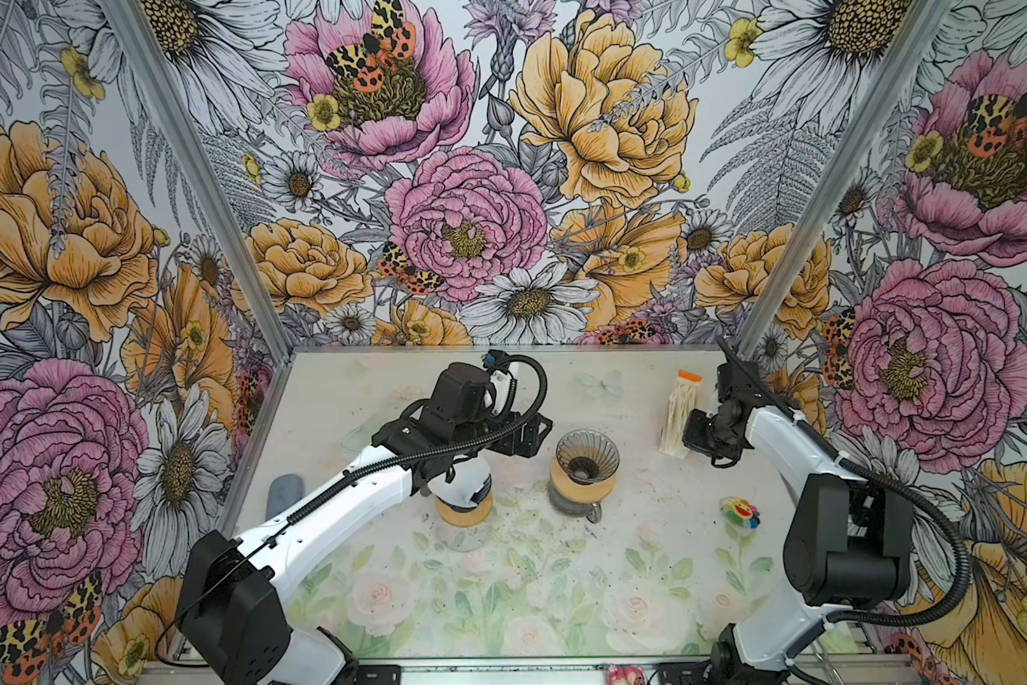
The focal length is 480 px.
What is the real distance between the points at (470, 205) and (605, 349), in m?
0.53
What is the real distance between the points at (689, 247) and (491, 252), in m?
0.43
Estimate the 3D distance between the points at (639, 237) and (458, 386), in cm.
66.5
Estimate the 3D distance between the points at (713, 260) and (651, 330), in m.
0.23
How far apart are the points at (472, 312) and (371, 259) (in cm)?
26.9
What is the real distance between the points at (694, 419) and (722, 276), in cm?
44.0
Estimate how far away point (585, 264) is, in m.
1.09
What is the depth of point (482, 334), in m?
1.25
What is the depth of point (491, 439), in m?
0.54
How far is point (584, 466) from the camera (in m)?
0.90
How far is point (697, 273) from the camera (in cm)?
111.5
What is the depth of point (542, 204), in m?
0.99
